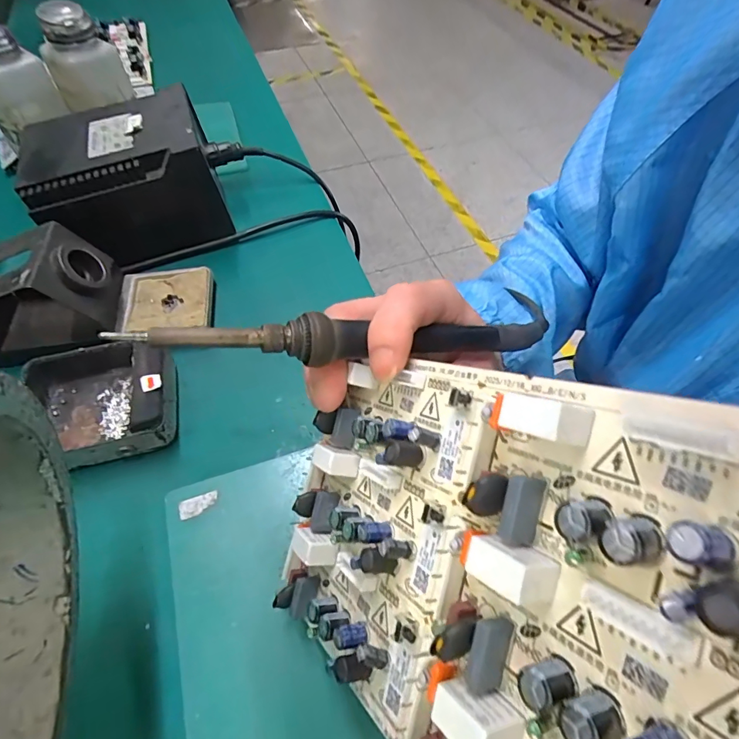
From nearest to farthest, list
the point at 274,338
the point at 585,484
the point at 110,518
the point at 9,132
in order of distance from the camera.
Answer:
the point at 585,484 → the point at 274,338 → the point at 110,518 → the point at 9,132

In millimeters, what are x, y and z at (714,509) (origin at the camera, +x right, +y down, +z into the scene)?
(74, 30, 94)

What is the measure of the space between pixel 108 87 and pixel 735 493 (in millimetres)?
519

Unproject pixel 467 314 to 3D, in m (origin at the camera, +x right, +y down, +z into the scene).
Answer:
(0.050, -0.028, 0.225)

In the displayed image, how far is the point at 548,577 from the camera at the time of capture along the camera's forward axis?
0.394 ft

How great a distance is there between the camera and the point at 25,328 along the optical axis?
0.348 metres

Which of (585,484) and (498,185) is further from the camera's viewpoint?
(498,185)

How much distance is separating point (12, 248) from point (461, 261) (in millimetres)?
1284

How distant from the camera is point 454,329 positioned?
0.216 metres

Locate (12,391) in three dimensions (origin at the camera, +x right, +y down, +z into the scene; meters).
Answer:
(-0.125, 0.008, 0.153)

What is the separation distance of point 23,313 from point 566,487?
1.370 ft

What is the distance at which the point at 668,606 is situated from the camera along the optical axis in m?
0.097

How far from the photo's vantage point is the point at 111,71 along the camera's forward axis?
397mm

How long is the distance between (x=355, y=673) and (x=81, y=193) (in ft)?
1.205

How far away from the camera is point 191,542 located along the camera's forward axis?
0.253 metres

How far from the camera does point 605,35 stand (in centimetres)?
212.8

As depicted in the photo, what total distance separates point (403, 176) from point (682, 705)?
1.841 m

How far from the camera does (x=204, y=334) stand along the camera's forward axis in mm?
172

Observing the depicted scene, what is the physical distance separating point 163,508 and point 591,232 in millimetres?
346

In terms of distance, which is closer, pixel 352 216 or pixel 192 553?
pixel 192 553

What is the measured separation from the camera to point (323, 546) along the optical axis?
202 millimetres

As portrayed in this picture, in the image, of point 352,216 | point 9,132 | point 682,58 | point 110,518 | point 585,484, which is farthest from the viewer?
point 352,216

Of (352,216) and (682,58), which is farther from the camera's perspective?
(352,216)
